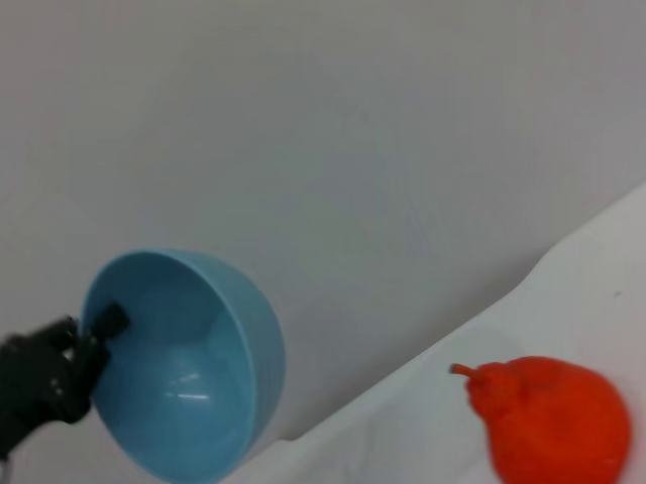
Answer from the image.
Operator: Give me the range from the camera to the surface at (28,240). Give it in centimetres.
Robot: 58.5 centimetres.
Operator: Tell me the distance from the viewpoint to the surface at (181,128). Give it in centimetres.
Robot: 50.2 centimetres.
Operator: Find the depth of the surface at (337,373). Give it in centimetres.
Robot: 62.8 centimetres.
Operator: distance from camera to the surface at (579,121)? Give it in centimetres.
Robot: 45.5 centimetres.
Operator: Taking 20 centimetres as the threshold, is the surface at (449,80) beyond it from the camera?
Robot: Yes.
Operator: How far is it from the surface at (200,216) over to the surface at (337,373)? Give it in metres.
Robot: 0.218 metres.
